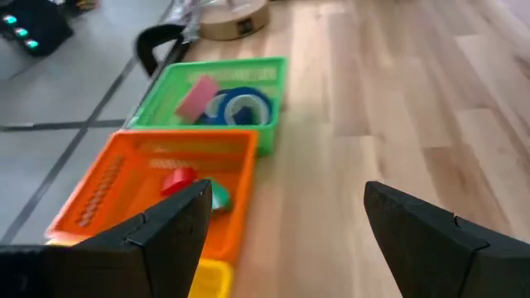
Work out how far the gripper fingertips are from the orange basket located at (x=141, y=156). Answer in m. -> 0.23 m
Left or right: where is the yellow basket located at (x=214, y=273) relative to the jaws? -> left
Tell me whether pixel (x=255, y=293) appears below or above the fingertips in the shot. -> below
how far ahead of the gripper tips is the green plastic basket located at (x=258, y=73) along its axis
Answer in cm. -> 24 cm
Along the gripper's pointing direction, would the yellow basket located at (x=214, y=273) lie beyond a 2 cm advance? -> yes
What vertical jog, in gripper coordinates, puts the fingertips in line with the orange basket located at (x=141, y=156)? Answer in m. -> down: 0.05 m
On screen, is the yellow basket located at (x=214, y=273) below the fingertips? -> yes
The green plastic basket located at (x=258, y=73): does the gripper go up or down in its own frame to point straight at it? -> up
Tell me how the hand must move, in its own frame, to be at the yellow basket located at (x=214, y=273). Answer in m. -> left: 0.05 m, down: 0.08 m, forward: 0.04 m
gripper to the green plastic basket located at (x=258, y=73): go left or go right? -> left
